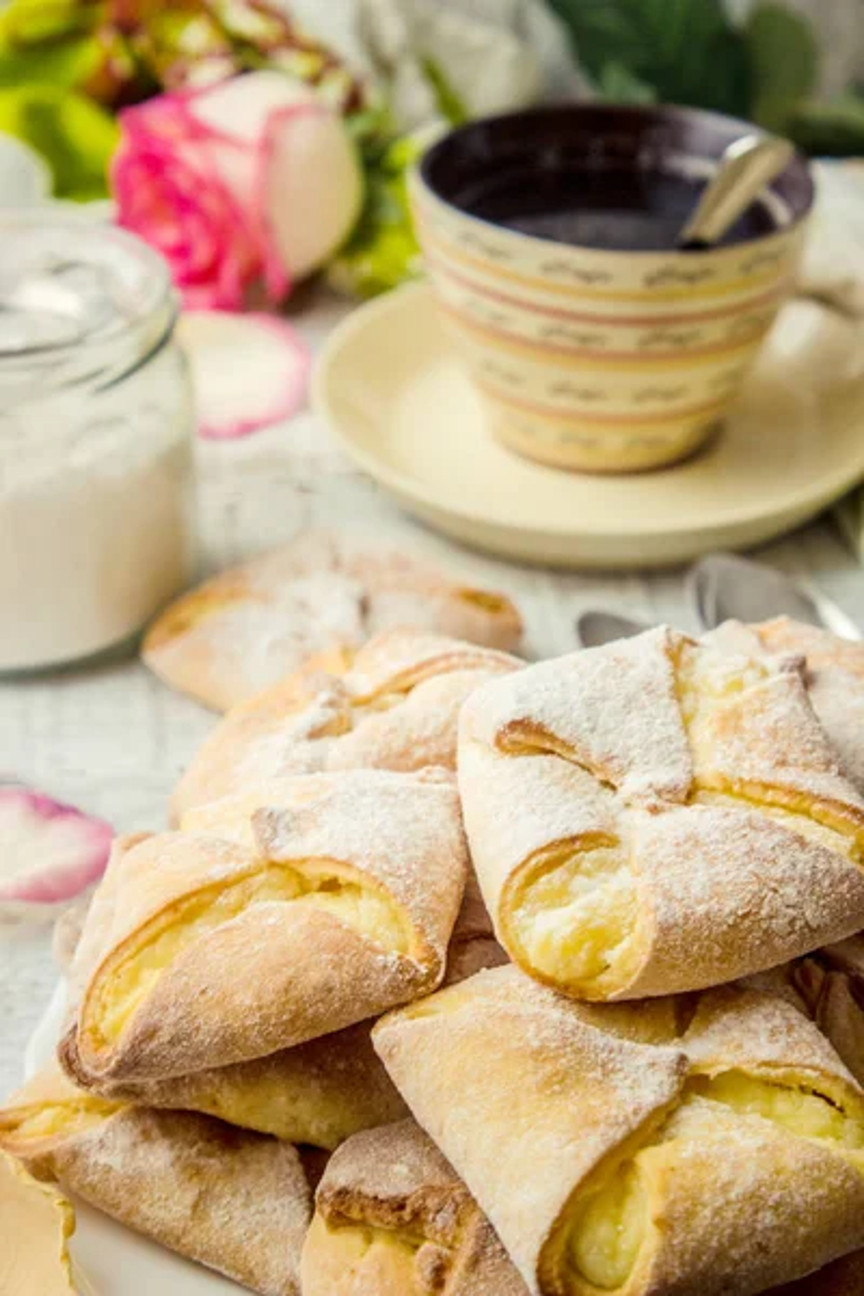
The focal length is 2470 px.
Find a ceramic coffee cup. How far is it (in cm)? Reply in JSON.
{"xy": [601, 303], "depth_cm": 53.3}
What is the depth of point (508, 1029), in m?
0.370
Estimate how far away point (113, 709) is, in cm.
51.8
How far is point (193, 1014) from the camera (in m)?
0.379
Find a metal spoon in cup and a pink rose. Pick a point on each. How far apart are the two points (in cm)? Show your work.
Metal spoon in cup: at (735, 189), depth ≈ 54.9 cm
Pink rose: at (238, 186), depth ≈ 64.3 cm
Difference in the image plane ≈ 11.9 cm
Depth difference = 64.3 − 54.9 = 9.4 cm
Total distance = √(difference in the image plane² + depth difference²) = √(11.9² + 9.4²) = 15.2 cm
